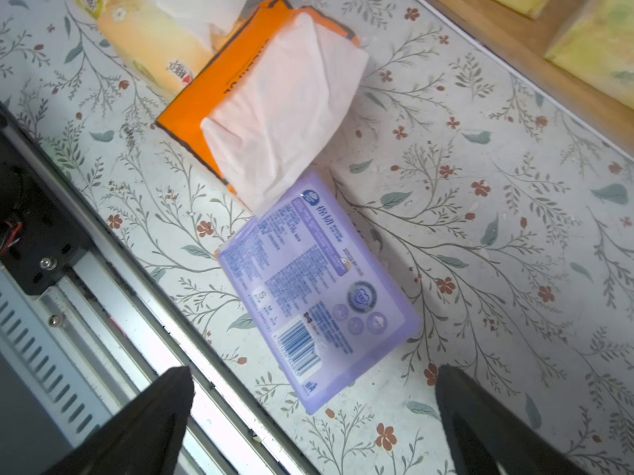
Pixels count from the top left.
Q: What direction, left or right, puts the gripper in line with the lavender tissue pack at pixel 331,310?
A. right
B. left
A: A
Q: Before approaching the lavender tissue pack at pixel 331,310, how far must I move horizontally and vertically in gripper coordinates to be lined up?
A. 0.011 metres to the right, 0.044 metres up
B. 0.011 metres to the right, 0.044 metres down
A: B
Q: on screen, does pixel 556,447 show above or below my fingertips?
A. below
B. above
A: A
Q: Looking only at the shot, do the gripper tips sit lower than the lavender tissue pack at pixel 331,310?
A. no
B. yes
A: B
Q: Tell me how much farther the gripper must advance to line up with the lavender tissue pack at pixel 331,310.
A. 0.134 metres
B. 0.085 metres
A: B
